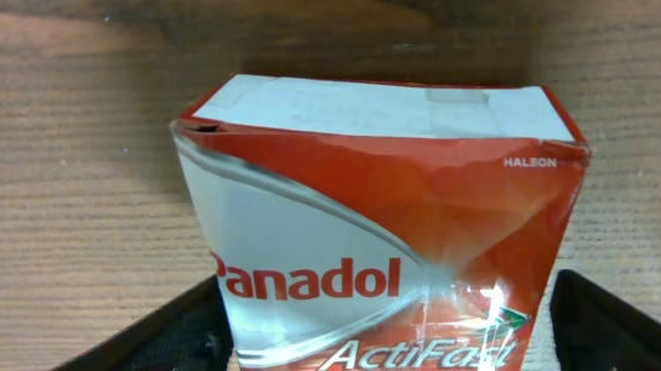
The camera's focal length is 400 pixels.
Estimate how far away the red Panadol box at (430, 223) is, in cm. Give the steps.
Physical size ≈ 6.4 cm
Opposite edges: (200, 223), (567, 223)
Size in pixels = 567 − 200 = 367 px
Depth = focal length × physical size ÷ size in pixels = 400 × 6.4 ÷ 367 = 7.0 cm
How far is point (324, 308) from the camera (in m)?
0.07
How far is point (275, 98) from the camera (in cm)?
7.2
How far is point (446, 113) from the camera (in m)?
0.07
